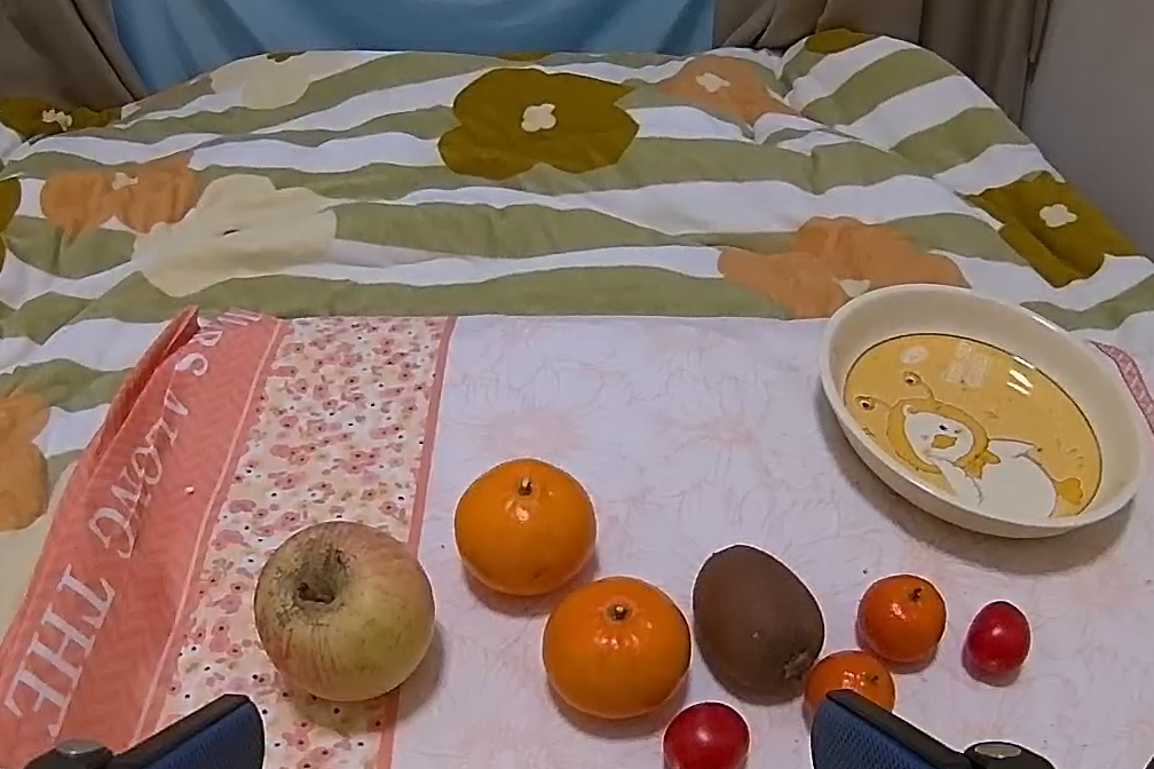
**Which way in the image would the yellowish apple need to slide to cover the kiwi, right or left?**
Right.

**Swiping on a touchscreen showing this image from the yellowish apple straight over to the kiwi, would the swipe go right or left?**
Right.

